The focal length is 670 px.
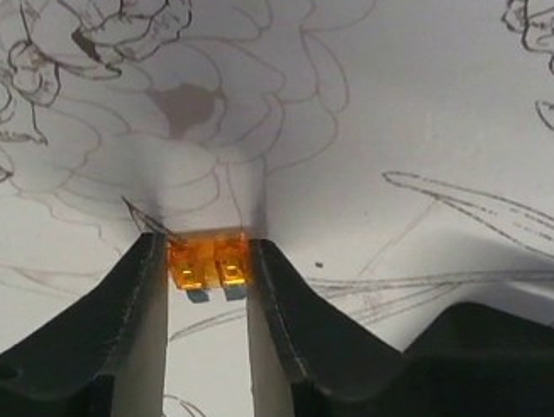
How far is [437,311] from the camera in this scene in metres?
0.174

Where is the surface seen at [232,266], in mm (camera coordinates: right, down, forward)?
(-10, 13, 151)

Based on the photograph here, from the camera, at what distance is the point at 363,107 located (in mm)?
131

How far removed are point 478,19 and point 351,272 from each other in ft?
0.219

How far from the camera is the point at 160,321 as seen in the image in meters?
0.122

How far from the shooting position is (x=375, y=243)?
0.156 metres

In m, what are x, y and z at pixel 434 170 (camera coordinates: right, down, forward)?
(0.033, -0.008, 0.143)

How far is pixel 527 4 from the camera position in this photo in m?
0.120

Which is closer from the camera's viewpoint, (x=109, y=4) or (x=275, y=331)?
(x=275, y=331)

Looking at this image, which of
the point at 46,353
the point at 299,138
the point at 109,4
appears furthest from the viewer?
the point at 299,138

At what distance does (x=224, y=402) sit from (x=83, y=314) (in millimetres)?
108

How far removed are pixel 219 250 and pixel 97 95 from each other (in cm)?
4.6

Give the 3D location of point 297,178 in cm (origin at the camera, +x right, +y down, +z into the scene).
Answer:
(0.4, -0.6, 14.2)

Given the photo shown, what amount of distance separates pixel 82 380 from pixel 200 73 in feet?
0.226

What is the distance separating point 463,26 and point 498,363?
0.098m

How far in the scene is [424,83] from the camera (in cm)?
12.9

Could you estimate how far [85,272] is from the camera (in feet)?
0.511

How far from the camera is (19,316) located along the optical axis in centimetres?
16.5

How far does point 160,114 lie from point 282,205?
0.035 m

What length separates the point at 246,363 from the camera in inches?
7.23

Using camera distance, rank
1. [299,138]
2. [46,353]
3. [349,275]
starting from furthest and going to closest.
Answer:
1. [349,275]
2. [299,138]
3. [46,353]

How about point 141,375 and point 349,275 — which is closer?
point 141,375

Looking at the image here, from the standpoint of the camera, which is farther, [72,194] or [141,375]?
[72,194]
